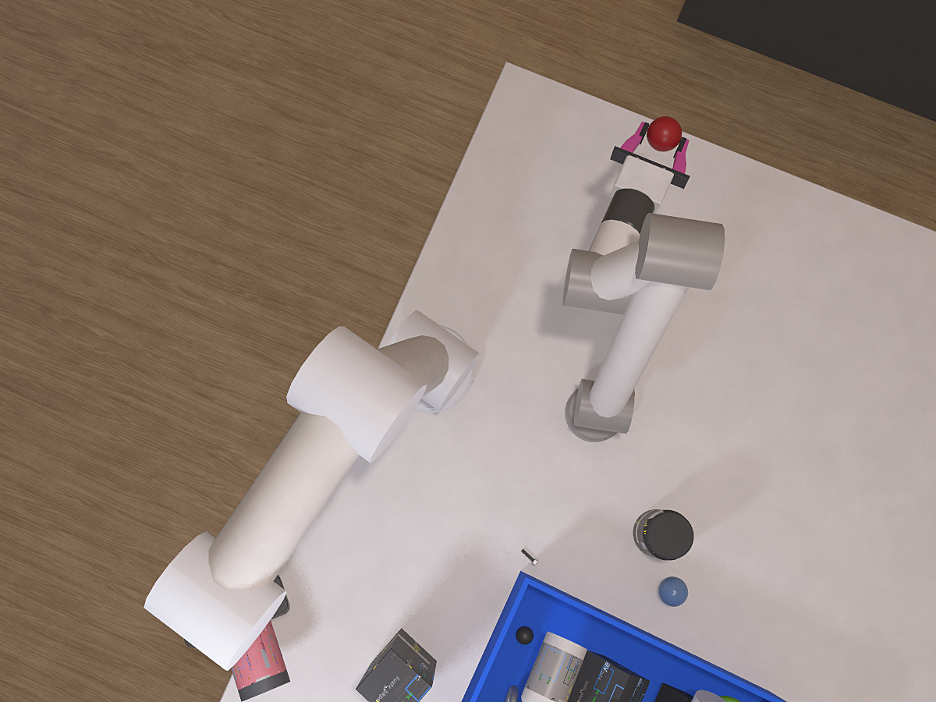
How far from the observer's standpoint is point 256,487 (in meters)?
0.952

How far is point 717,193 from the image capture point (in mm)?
1445

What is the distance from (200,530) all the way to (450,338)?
1.140 meters

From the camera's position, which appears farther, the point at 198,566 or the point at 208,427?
the point at 208,427

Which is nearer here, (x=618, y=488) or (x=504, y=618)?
(x=504, y=618)

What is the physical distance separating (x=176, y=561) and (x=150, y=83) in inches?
68.06

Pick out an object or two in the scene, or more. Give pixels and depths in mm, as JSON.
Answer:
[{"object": "jar", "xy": [663, 534], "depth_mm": 1256}]

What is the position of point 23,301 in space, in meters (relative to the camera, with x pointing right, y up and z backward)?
(-1.092, 0.122, -2.228)

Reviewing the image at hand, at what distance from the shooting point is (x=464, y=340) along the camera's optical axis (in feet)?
4.499

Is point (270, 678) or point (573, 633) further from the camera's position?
point (573, 633)

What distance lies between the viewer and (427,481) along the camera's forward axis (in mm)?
1368

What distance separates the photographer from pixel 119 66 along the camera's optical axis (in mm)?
2332

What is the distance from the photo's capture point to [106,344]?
2210 mm

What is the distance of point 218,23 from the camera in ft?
7.717

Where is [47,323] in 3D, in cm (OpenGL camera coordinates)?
(-102.9, 6.8, -221.9)

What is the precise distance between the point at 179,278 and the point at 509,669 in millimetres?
1363

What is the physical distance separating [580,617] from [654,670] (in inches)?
5.12

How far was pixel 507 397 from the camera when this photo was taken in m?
1.389
